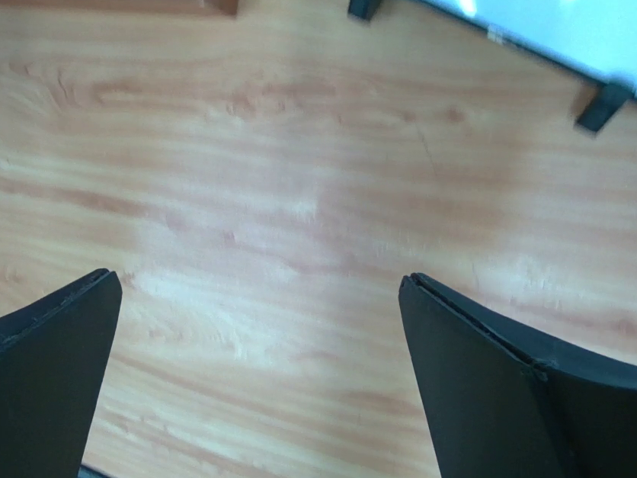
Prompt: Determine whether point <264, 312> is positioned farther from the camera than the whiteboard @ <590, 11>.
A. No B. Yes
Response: B

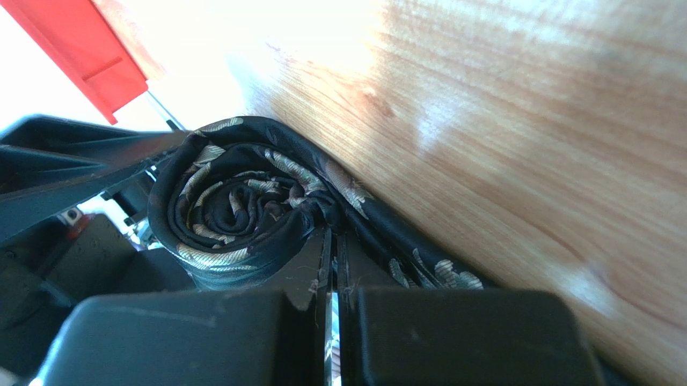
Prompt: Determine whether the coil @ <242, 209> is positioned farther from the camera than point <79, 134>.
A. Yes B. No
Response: B

